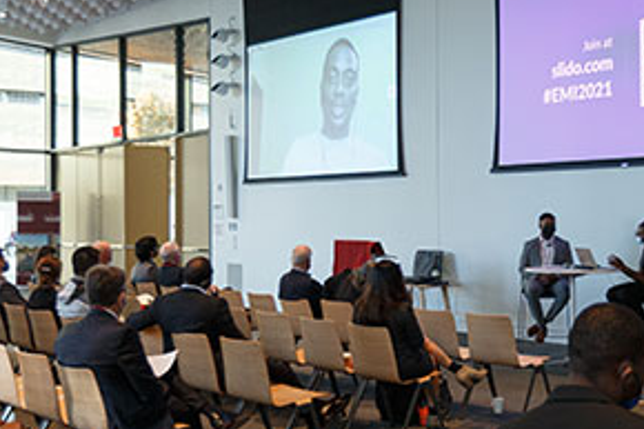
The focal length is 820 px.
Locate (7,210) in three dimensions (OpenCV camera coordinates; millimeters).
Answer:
(-5996, -88, 16415)

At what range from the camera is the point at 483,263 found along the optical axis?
31.7 feet

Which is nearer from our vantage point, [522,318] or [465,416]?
[465,416]

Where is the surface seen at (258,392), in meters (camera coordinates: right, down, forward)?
(-0.36, 1.02, 4.79)

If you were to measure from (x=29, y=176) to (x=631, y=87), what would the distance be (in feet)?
41.0

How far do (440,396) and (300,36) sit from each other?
7254 mm

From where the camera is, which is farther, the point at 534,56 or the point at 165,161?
the point at 165,161

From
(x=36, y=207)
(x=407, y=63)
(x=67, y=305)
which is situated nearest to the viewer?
(x=67, y=305)

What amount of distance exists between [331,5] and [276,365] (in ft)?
22.4

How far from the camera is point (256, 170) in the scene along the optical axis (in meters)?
12.9

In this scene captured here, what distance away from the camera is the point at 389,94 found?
10765 millimetres

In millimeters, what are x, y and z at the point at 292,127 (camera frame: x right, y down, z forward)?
(-424, -1280, 12230)

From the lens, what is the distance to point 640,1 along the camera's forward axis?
26.2 feet

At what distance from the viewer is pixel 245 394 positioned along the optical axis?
16.1ft

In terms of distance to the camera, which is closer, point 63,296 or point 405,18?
point 63,296

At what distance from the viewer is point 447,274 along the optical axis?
10037mm

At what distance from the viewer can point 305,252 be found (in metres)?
7.64

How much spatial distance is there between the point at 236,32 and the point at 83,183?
5.23m

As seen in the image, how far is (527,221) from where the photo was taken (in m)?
9.17

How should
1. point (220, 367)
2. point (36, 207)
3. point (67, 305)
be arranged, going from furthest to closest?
point (36, 207) → point (67, 305) → point (220, 367)

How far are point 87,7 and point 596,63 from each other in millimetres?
9690

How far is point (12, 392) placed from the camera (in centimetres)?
492

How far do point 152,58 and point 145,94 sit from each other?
2.14 feet
